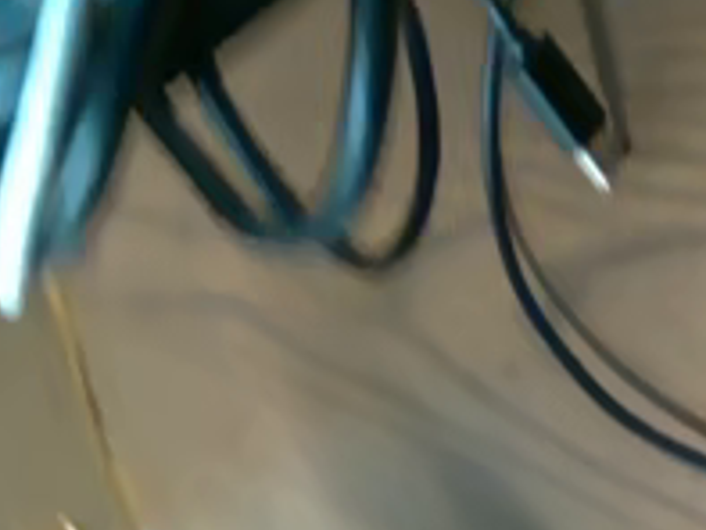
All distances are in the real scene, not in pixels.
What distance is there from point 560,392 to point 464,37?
4.25 inches

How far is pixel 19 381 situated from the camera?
34.37 inches

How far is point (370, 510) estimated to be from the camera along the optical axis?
0.494 meters

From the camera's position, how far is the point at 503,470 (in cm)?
38.6

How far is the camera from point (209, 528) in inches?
28.66

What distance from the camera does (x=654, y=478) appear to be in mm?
316

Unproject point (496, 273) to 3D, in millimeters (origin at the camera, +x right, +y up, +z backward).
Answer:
(44, -3, -355)

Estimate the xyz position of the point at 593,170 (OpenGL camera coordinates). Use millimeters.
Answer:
(63, 24, -300)

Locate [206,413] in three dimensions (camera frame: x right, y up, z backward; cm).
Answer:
(-8.2, -8.4, -66.1)

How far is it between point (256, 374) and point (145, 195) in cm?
12.8

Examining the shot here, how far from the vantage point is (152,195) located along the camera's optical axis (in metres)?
0.628

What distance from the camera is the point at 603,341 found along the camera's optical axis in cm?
31.8

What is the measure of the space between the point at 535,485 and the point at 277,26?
0.627 feet

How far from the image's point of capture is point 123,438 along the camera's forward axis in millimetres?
860

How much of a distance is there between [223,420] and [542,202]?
34.7 cm

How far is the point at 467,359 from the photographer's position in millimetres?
386
